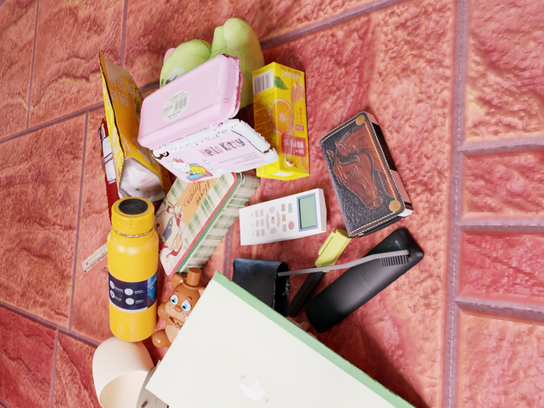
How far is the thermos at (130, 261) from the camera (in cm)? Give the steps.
Edges: (132, 197), (132, 342)
True span across the line of sight: about 22.2 cm
Span in the image = 342 - 197 = 145 px
Focal length: about 520 px
Depth = focal length * true span / span in the image = 520 * 22.2 / 145 = 79.6 cm
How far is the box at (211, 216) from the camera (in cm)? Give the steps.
Edges: (239, 173), (168, 275)
True span across the line of sight: about 18.3 cm
Span in the image = sqrt((239 - 168)^2 + (275 - 173)^2) = 124 px
Depth = focal length * true span / span in the image = 520 * 18.3 / 124 = 76.7 cm
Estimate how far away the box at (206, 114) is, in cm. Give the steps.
Edges: (137, 141), (240, 100)
True span across the line of sight: about 13.6 cm
Span in the image = sqrt((240 - 137)^2 + (141 - 100)^2) = 111 px
Depth = focal length * true span / span in the image = 520 * 13.6 / 111 = 63.7 cm
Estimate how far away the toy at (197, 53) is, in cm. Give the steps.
Edges: (163, 57), (252, 81)
True span across the line of sight: about 12.9 cm
Span in the image = sqrt((252 - 163)^2 + (81 - 57)^2) = 92 px
Depth = focal length * true span / span in the image = 520 * 12.9 / 92 = 72.9 cm
